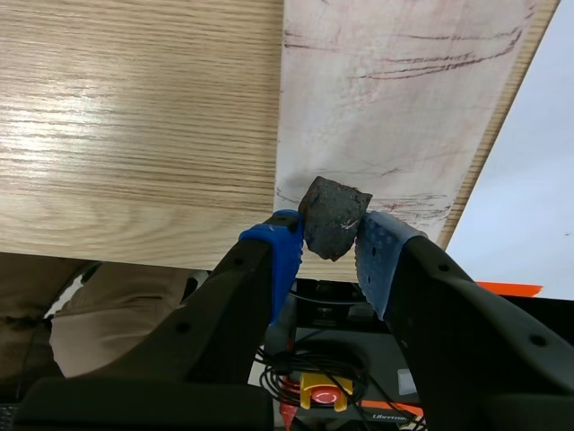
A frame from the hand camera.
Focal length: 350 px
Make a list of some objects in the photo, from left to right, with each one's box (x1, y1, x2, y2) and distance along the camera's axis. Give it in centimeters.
red emergency stop button: [311, 386, 341, 404]; 45.5 cm
white paper sheet: [448, 0, 574, 300]; 13.9 cm

